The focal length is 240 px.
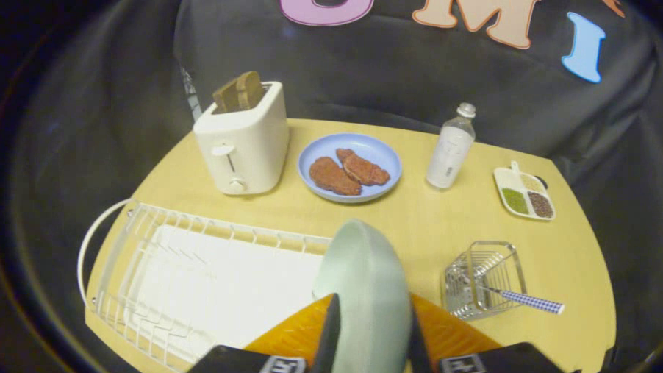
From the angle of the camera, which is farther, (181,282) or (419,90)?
(419,90)

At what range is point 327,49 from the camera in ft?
1.957

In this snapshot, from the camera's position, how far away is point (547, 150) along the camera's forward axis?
1.818 feet

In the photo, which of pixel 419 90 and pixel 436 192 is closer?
pixel 436 192

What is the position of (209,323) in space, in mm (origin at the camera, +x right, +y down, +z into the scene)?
(-182, 205, 249)

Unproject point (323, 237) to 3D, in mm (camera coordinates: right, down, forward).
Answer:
(-13, 82, 331)

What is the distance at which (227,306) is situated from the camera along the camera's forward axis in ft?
0.888

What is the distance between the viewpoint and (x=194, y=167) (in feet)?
1.623

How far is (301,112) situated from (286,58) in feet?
0.743

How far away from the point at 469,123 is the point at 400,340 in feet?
1.283

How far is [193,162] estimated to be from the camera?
19.95 inches

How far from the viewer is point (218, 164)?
0.372 meters

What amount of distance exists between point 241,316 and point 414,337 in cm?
26.6

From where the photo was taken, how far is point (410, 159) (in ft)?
1.673

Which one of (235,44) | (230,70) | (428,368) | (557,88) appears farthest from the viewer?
(230,70)

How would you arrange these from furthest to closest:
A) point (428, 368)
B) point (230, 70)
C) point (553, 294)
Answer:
point (230, 70) → point (553, 294) → point (428, 368)

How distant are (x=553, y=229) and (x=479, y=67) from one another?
531 mm

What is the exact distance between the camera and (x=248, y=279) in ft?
0.992

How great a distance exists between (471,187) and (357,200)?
0.834 feet

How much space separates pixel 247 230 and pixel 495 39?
785 mm

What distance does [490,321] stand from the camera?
0.780ft

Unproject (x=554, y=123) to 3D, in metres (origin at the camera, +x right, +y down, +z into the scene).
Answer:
(0.677, -0.253, 0.486)

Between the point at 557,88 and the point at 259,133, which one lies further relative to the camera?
the point at 557,88
